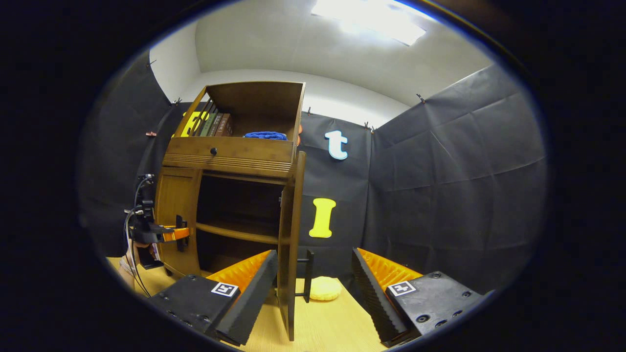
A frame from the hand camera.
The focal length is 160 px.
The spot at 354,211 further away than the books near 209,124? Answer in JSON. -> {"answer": true}
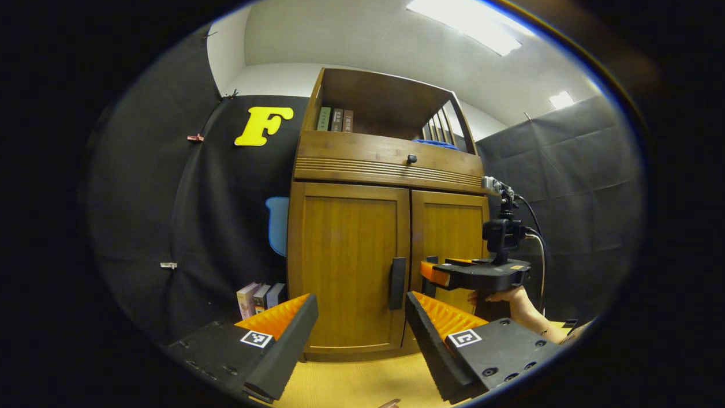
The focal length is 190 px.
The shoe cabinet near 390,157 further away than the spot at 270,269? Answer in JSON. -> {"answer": false}
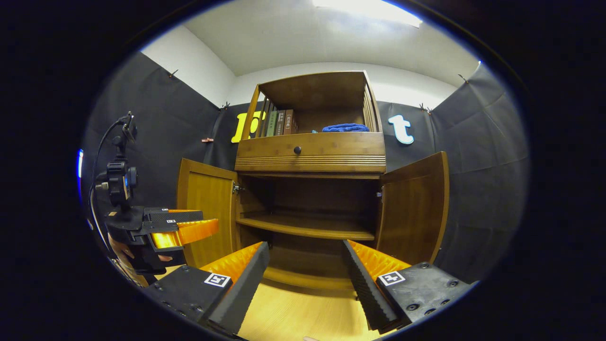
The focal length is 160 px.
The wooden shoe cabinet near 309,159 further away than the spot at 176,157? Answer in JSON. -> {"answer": false}
